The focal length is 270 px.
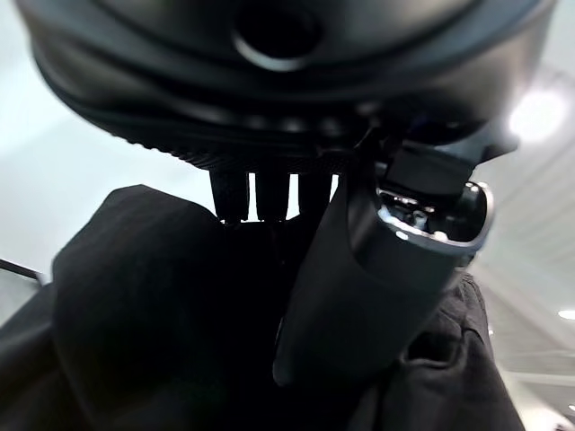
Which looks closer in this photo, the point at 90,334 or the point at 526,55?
the point at 526,55

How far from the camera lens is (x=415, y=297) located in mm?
69

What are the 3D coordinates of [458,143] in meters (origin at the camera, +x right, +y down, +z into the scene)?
(0.036, -0.019, 0.062)

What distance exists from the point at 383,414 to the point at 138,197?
13.5 centimetres

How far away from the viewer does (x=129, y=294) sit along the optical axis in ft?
0.32

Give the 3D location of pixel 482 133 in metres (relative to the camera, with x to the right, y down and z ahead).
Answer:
(0.042, -0.021, 0.062)

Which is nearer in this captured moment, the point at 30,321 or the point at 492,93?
the point at 492,93

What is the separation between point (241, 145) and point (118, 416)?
8.7 cm

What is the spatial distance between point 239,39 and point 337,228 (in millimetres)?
46

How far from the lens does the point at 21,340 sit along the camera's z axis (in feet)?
0.28

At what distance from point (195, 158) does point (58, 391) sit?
0.08 m

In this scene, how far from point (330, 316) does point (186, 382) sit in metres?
0.05

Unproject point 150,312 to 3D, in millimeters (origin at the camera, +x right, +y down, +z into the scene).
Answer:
(-52, 30, 94)

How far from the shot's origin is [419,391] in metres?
0.08

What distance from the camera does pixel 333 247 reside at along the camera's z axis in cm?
7.3

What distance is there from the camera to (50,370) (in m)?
0.08

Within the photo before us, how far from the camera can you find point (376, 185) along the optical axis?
6.6 centimetres

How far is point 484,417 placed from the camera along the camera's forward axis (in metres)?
0.08

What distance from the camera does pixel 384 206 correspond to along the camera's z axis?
65 millimetres

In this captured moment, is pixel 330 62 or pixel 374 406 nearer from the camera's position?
pixel 330 62

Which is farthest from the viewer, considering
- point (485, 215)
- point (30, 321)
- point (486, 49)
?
point (30, 321)

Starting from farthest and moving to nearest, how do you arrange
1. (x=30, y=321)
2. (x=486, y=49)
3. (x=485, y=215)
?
(x=30, y=321)
(x=485, y=215)
(x=486, y=49)

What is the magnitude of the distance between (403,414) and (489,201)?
65 mm
